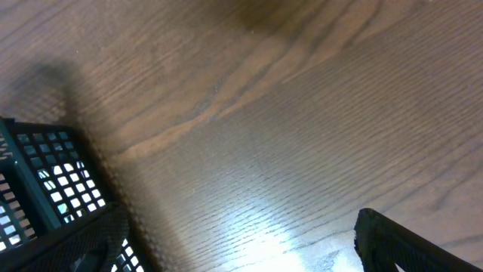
The distance separating the black basket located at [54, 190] from the fingertips is 20.9 centimetres.
